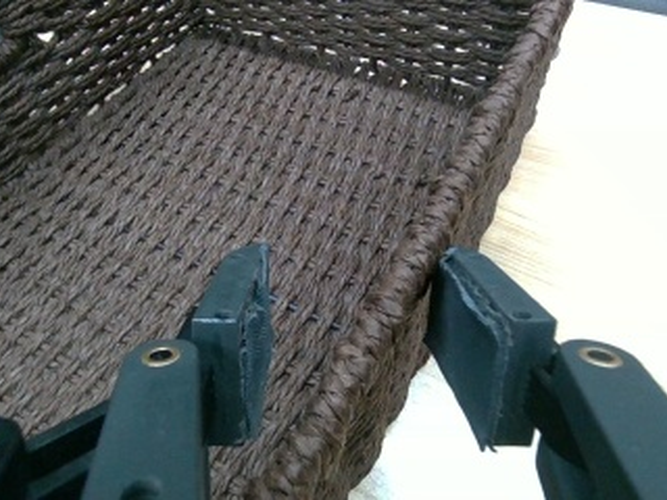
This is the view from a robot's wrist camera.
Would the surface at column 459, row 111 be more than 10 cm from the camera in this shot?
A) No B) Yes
B

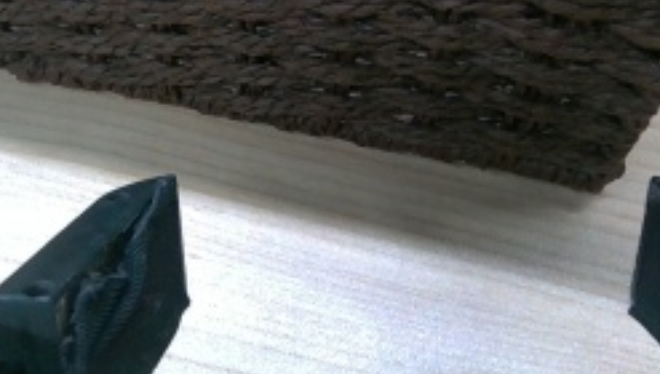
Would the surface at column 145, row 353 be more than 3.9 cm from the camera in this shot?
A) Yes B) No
A

